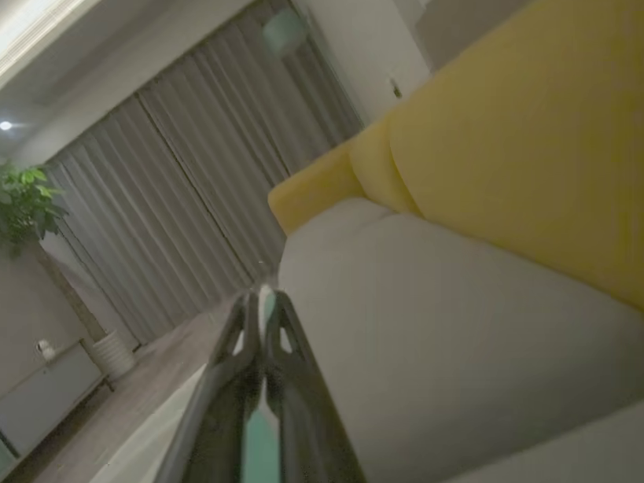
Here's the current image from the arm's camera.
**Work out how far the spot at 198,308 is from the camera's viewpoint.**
around 359.8 cm

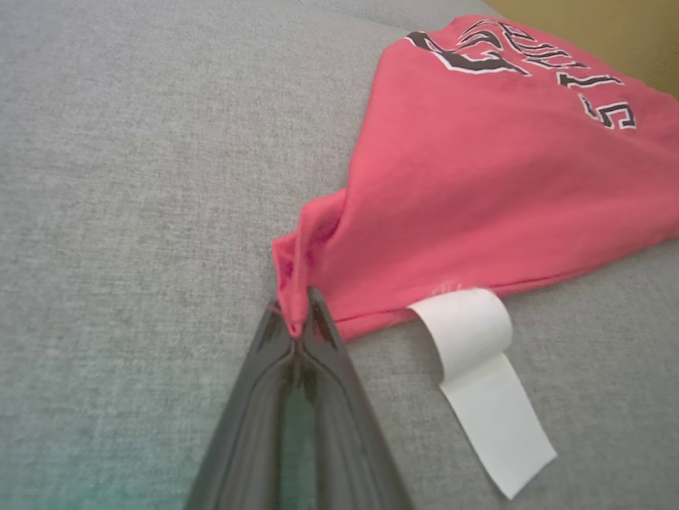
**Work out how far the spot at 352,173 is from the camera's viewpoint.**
around 13.2 cm

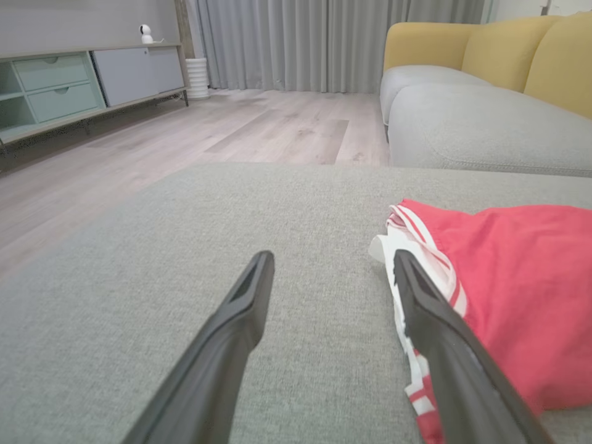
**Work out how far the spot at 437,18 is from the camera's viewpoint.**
around 286.5 cm

